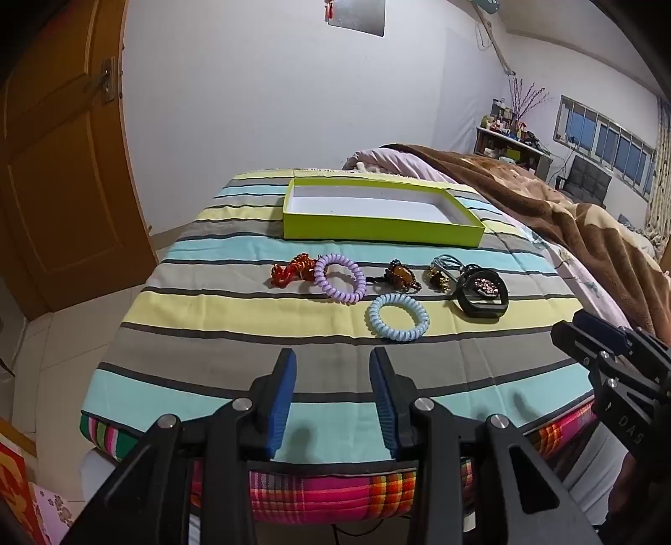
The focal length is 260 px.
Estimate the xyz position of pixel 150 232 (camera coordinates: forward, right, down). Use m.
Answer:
(1.143, -0.996, -0.305)

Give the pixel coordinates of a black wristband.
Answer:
[482,299]

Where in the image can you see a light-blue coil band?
[399, 317]

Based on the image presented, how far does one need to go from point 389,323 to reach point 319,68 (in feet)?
4.844

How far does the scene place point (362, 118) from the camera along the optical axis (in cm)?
136.0

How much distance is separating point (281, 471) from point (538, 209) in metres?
0.950

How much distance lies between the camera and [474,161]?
2.976 feet

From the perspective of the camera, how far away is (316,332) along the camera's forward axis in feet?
0.690

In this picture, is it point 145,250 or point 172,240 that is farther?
point 172,240

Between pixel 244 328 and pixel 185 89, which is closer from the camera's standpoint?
pixel 244 328

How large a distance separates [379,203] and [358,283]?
0.225m

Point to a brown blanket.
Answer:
(587,209)

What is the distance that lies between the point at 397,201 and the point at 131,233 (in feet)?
3.337

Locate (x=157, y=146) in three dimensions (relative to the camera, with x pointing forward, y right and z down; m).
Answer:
(0.908, -0.852, -0.695)

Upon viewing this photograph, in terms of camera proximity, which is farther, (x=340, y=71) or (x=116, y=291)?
(x=340, y=71)

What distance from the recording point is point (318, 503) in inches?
4.45

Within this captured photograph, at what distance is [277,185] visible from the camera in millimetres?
467

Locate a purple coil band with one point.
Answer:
(340,278)

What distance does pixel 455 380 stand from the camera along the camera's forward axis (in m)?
0.177

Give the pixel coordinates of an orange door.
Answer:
[63,188]

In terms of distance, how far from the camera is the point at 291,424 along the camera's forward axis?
0.148m

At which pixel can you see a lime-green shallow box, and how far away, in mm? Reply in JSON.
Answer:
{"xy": [380, 228], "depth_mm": 310}

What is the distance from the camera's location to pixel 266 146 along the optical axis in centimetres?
120.8
